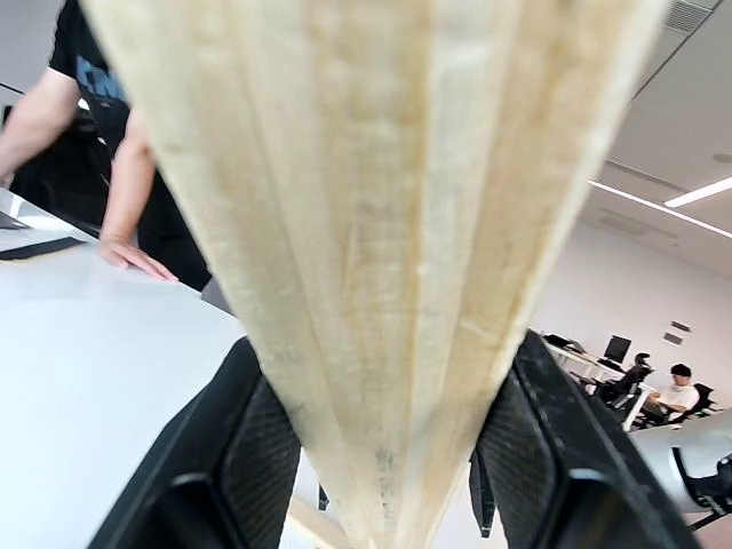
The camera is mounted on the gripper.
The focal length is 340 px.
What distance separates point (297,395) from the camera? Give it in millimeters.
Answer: roughly 66 millimeters
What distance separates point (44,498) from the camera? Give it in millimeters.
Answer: roughly 274 millimeters
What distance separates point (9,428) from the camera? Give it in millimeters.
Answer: roughly 317 millimeters
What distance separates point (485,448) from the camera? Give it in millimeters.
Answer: roughly 77 millimeters
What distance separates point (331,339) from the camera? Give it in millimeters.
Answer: roughly 56 millimeters
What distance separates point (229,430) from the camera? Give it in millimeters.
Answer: roughly 56 millimeters
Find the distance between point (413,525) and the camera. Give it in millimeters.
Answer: roughly 98 millimeters
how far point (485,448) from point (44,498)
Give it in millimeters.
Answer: roughly 375 millimeters
